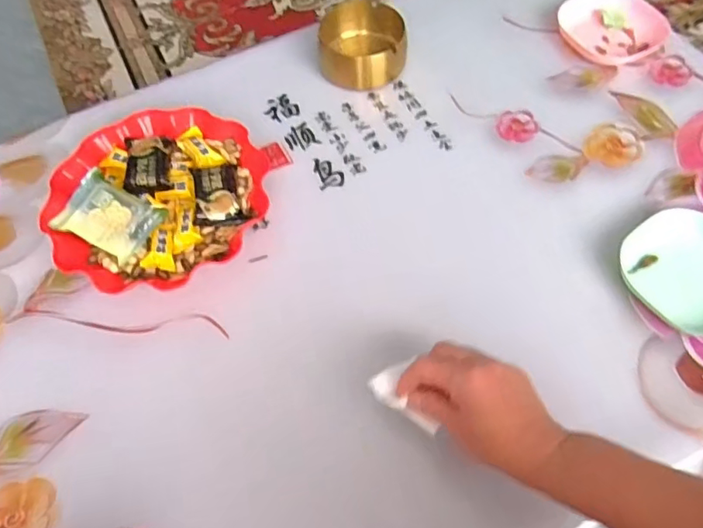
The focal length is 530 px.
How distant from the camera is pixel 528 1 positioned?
0.735m

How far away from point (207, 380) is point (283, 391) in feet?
0.266

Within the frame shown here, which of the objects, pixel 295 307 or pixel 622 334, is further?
pixel 295 307

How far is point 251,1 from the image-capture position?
4.753 ft

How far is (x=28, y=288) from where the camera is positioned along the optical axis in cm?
56.0

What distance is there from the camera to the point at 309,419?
575 mm

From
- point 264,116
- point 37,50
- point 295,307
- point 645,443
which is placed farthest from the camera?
point 37,50

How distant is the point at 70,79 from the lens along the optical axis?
1315 millimetres

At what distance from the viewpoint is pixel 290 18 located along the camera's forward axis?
1435 mm

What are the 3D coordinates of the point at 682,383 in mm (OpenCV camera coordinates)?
(306, 110, 499)

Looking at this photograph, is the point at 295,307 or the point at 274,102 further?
the point at 274,102

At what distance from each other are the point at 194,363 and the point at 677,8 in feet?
5.124

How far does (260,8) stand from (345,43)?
85.4 centimetres

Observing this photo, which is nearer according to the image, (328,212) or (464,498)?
(464,498)

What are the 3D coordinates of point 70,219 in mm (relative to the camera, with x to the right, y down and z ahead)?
(-293, -47, 554)

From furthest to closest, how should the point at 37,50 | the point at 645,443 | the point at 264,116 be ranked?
the point at 37,50
the point at 264,116
the point at 645,443

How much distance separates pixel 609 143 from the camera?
0.639 m

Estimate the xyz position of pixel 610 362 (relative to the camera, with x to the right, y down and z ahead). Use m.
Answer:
(0.247, 0.094, 0.512)

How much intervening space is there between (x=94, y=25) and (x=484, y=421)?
4.893 feet

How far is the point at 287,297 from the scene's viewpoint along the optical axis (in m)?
0.587

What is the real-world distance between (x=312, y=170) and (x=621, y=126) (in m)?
0.379

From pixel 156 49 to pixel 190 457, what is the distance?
1.170 m

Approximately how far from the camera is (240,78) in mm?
711
